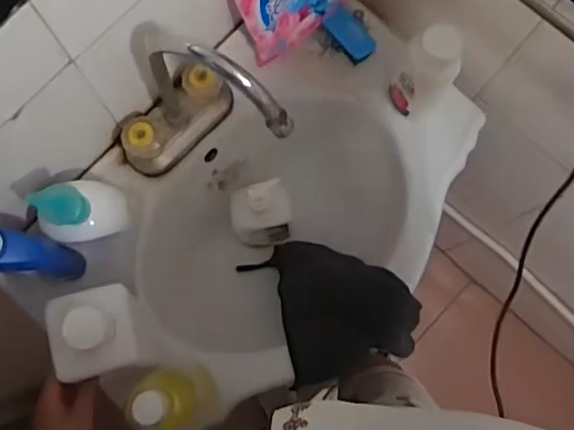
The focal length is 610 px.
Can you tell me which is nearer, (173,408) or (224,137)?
(173,408)

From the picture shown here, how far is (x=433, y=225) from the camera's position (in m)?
0.811

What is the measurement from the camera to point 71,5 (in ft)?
1.705

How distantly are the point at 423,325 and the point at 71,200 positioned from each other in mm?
1359

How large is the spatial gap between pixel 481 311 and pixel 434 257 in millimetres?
193

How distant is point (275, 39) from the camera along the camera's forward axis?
0.790 meters

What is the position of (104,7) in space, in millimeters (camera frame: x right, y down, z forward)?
(-171, -195, 562)

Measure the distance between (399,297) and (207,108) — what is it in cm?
34.7

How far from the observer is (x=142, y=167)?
0.790m

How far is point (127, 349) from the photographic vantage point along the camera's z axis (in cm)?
61.5

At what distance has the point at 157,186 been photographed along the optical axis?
0.805 m

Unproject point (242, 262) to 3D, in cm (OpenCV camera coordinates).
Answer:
(-7.0, 7.5, 93.9)

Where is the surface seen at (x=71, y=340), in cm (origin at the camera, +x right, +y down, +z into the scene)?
(-21.1, 12.3, 58.4)

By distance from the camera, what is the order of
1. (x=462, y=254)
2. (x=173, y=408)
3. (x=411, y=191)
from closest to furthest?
(x=173, y=408), (x=411, y=191), (x=462, y=254)

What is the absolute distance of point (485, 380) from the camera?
1.668 metres

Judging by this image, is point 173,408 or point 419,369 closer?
point 173,408

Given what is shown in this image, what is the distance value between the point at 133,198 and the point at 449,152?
1.397 feet

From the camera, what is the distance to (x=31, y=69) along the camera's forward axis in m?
0.561

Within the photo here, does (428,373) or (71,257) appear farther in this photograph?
(428,373)

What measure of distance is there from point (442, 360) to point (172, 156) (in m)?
1.225

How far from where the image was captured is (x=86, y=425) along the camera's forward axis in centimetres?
62.0

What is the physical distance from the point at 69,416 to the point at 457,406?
1.364 meters

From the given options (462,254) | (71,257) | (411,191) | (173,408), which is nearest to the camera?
(173,408)
